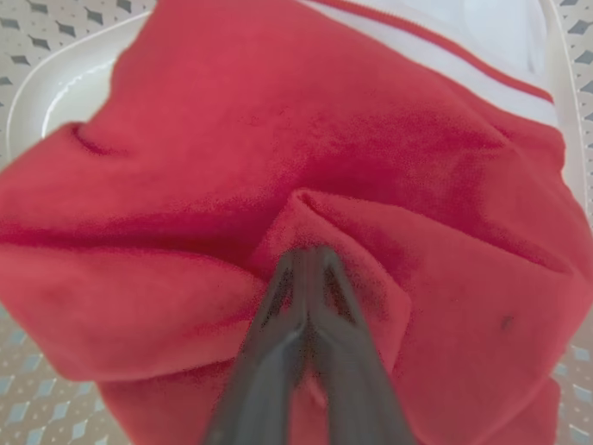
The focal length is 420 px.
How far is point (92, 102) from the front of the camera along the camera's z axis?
20.3cm

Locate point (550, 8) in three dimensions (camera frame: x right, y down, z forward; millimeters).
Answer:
(108, -92, 176)

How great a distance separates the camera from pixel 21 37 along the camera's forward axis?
16.5 cm

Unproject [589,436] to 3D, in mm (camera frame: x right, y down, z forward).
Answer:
(111, 81, 150)

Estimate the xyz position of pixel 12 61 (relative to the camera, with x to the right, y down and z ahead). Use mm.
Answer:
(-110, -62, 168)

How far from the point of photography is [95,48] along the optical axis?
0.195m

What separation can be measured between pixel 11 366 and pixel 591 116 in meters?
0.263

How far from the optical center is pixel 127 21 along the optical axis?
0.621 feet

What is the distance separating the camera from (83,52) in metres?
0.193

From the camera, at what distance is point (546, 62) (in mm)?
188

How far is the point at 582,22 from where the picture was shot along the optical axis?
0.562 ft

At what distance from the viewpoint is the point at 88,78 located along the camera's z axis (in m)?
0.201

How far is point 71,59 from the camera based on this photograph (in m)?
0.193
